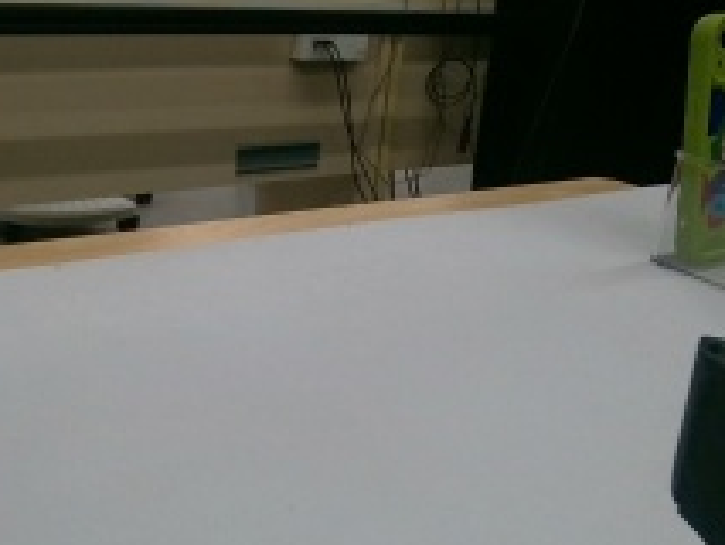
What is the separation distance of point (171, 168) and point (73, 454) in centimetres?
135.7

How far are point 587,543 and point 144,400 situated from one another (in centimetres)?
17.2

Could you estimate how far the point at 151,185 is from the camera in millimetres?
1536

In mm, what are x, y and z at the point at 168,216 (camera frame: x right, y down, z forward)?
(-604, -175, 2240)

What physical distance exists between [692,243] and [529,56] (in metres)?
1.186

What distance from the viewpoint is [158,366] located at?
12.59 inches

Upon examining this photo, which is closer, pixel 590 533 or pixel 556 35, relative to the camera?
pixel 590 533

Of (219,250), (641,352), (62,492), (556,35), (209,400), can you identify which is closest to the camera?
(62,492)

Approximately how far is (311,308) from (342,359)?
5.7 centimetres

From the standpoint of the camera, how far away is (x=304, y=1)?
5.004ft

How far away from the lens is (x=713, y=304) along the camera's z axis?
1.523ft

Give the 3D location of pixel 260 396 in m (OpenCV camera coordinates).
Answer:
(-0.044, 0.053, 0.307)

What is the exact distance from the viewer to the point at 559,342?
393mm

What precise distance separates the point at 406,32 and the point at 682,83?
47.0cm

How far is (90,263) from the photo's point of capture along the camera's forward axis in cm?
41.4

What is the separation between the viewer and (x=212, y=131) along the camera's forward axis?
5.139 feet

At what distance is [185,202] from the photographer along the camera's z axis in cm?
230.6

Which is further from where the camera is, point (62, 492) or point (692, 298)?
point (692, 298)

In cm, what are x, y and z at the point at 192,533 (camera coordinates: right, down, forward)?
(-5.4, 8.3, 22.5)

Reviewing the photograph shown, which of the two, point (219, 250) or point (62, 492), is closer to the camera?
point (62, 492)

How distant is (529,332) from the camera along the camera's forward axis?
0.401 m

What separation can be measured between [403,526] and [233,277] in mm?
216

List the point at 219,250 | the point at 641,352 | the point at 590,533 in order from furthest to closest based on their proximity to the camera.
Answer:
1. the point at 219,250
2. the point at 641,352
3. the point at 590,533
